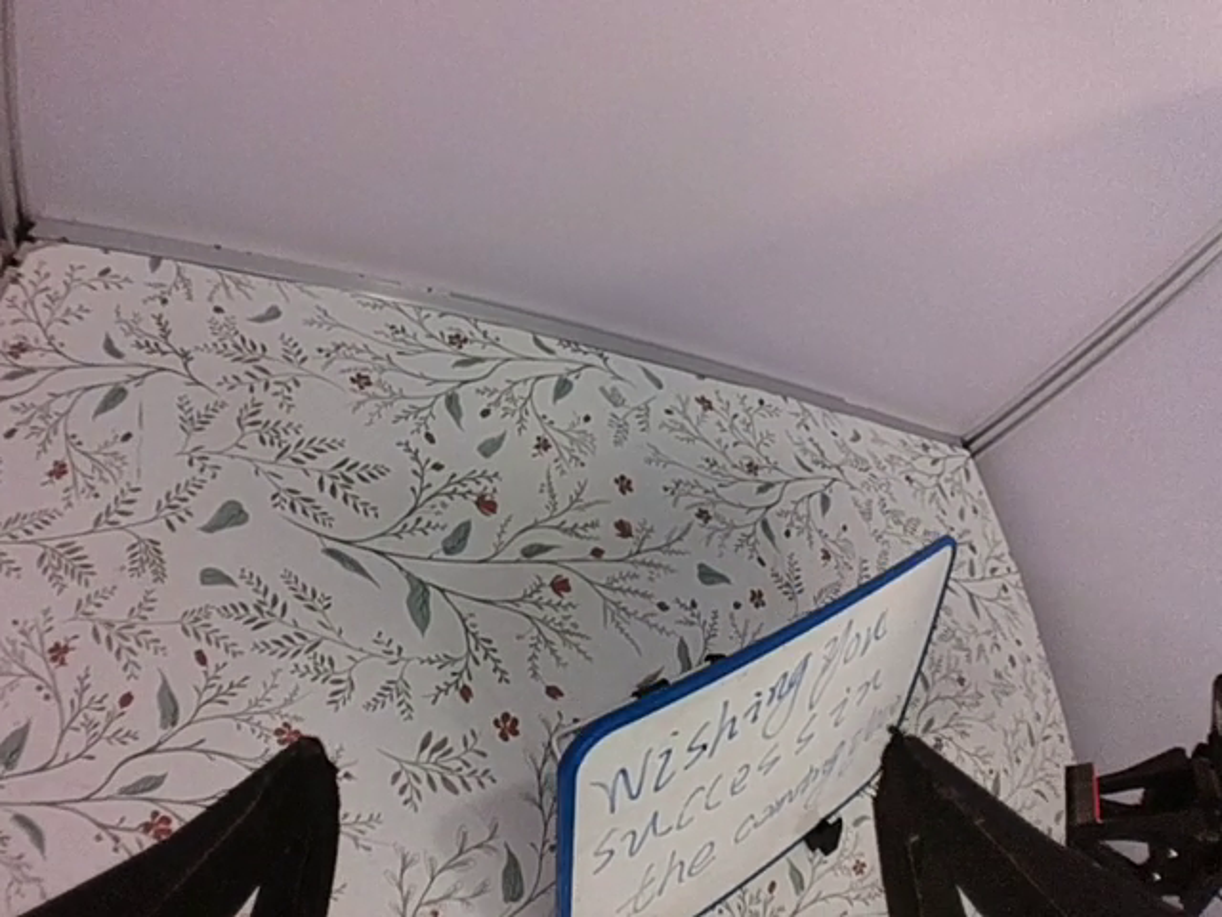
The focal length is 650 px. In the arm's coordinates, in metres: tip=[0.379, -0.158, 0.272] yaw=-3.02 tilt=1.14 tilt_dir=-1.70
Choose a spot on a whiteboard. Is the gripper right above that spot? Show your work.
Whiteboard: at (694, 784)
Going straight down, the gripper lands at: (360, 819)
Gap right in the image ~ 0.121 m
Gap up in the image ~ 0.020 m
Image right, in the arm's axes = (cos(yaw), sin(yaw)) = (cos(-3.02), sin(-3.02)) = (-0.993, -0.121)
Image up, in the arm's axes = (-sin(yaw), cos(yaw)) = (0.121, -0.993)
Move = gap right * image right + gap up * image up = 0.121 * (-0.993, -0.121) + 0.020 * (0.121, -0.993) = (-0.118, -0.035) m
Goal = tip + move = (0.379, -0.158) + (-0.118, -0.035) = (0.261, -0.193) m
Distance to move = sqrt((-0.118)**2 + (-0.035)**2) = 0.123 m
Lined up (within 0.02 m)? 0.123 >= 0.02, so no
